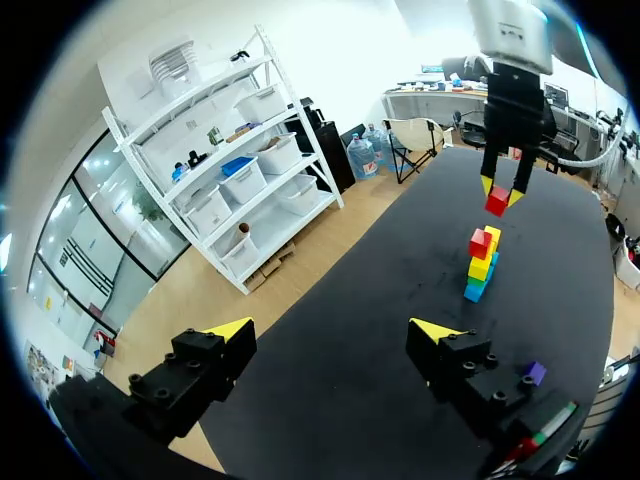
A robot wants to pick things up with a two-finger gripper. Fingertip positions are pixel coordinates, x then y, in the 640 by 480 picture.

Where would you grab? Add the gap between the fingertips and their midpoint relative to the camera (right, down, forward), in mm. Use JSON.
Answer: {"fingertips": [[464, 245], [497, 262]], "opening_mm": 63, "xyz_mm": [230, 14, 262]}

